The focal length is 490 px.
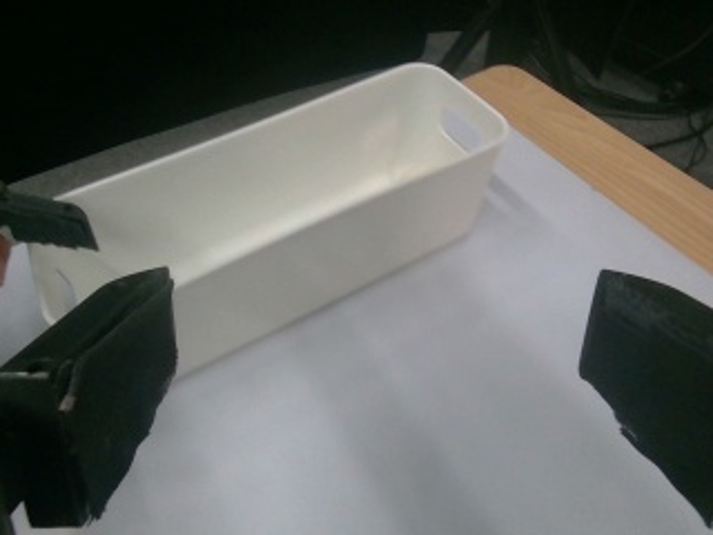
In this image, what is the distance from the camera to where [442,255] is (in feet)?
1.177

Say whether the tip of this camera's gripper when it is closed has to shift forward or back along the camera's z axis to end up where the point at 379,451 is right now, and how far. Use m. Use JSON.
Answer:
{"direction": "forward", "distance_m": 0.164}

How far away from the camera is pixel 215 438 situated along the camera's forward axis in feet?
0.921

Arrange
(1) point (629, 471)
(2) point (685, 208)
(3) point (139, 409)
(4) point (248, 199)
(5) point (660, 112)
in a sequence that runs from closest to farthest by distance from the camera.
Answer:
(3) point (139, 409) < (1) point (629, 471) < (4) point (248, 199) < (2) point (685, 208) < (5) point (660, 112)

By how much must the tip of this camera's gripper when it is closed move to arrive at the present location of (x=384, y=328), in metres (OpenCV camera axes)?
(0.016, 0.034, 0.211)

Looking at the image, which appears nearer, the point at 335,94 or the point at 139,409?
the point at 139,409

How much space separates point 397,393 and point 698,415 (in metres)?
0.236

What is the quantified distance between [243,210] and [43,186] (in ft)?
4.033

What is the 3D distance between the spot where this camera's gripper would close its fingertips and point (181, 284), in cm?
14.7

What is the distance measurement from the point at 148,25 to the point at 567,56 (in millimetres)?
1086

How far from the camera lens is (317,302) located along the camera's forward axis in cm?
31.6

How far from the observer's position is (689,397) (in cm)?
7.1

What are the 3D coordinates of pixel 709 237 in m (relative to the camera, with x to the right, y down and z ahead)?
(0.274, -0.023, 0.390)

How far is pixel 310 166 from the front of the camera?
0.352 meters

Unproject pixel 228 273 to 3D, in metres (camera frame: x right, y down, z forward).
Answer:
(-0.065, 0.003, 0.244)

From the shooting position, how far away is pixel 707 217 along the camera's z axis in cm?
40.2

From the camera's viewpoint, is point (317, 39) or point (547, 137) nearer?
point (547, 137)

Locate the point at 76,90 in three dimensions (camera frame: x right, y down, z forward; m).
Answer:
(-0.637, -0.404, 1.062)

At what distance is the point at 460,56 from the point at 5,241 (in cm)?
139.6

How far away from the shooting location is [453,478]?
0.268 m

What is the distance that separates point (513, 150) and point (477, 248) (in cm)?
11.7

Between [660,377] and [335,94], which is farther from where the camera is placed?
[335,94]

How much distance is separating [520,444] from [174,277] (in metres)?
0.250

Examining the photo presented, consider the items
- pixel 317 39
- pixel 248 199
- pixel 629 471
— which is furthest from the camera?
pixel 317 39

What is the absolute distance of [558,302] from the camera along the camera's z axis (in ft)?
1.097

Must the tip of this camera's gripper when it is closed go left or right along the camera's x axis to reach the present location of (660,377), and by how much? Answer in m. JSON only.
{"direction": "right", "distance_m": 0.043}

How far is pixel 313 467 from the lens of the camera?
0.271m
